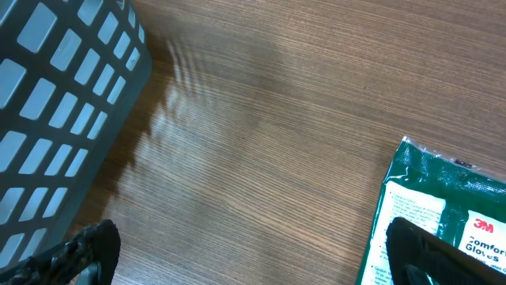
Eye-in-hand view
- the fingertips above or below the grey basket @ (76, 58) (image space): below
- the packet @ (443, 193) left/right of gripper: right
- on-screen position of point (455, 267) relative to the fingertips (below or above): below
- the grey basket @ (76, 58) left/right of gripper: left
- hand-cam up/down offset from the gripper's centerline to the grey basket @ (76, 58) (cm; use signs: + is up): 4.6
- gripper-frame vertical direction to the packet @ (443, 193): down
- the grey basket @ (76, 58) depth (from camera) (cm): 18.1
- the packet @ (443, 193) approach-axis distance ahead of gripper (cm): 12.0
